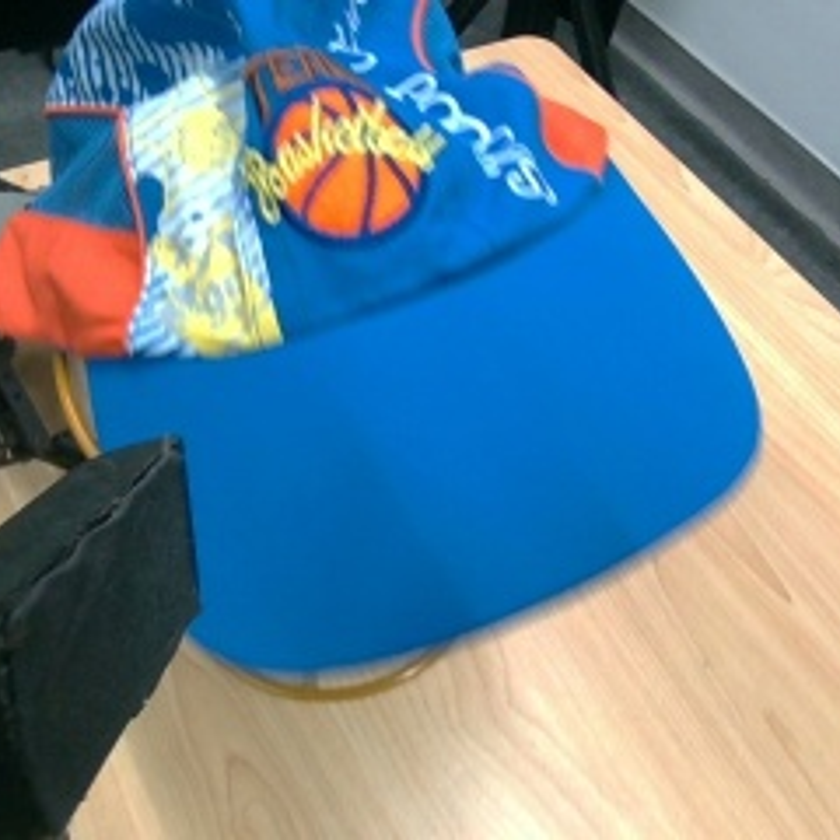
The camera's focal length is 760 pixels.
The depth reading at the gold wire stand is 34.8 cm.
